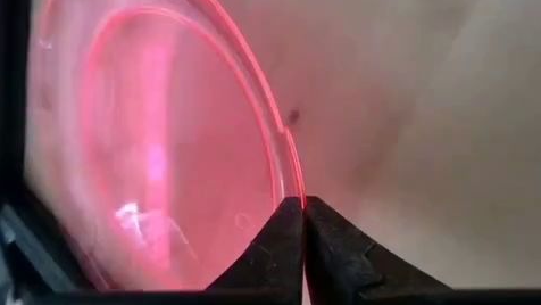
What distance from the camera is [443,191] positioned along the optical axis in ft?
0.348

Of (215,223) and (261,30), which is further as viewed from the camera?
(215,223)

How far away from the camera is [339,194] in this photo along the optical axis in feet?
0.408

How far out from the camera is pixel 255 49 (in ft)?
0.429

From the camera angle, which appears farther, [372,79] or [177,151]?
[177,151]

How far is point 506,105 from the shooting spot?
0.093 m

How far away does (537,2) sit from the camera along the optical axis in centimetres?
8.5

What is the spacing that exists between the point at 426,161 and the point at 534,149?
2.6cm

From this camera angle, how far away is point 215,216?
15.6 centimetres

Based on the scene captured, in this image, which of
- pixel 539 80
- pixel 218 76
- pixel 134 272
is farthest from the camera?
pixel 134 272

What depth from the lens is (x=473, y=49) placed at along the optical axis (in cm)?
9.4

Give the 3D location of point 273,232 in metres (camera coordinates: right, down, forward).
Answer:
(0.001, 0.017, 0.079)

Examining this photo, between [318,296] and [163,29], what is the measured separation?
0.122m

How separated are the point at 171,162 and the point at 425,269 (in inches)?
4.37

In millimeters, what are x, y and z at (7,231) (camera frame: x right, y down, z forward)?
(-174, 52, 242)

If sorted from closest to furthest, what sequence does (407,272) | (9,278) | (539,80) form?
(407,272) < (539,80) < (9,278)

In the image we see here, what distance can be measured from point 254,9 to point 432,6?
0.192 ft

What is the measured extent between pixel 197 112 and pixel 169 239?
6.6cm

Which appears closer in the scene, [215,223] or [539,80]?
[539,80]

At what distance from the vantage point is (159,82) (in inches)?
6.32

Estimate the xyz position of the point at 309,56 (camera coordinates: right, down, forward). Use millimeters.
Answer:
(13, -31, 120)

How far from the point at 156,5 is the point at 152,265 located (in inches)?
4.89

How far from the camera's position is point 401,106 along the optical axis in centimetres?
10.7
